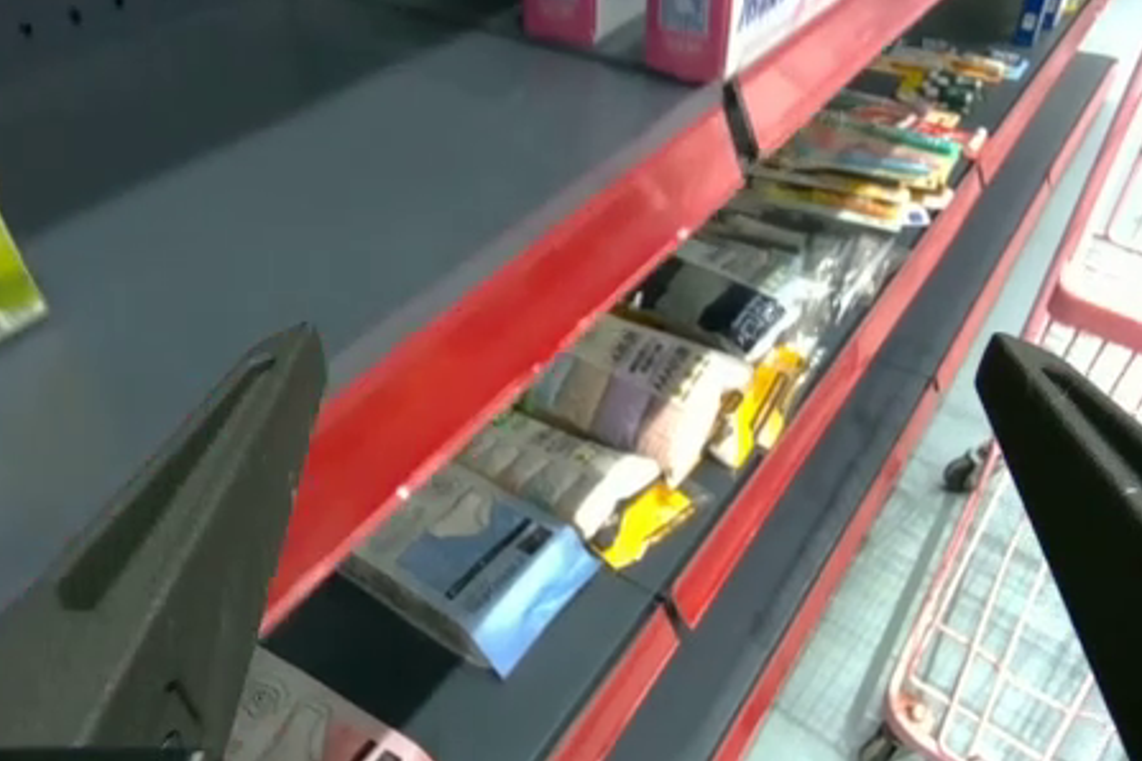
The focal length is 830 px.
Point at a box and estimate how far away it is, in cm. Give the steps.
Pixel: (473, 563)
Edge pixels: (422, 629), (520, 502)
Size in pixels = √((520 − 422)² + (629 − 502)²) = 160 px
Actual size ≈ 11.7 cm
Distance from the camera = focal length × actual size ÷ size in pixels = 830 × 11.7 ÷ 160 = 60.7 cm
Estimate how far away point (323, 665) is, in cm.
59.7
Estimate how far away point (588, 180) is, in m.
0.287
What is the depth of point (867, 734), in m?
1.060
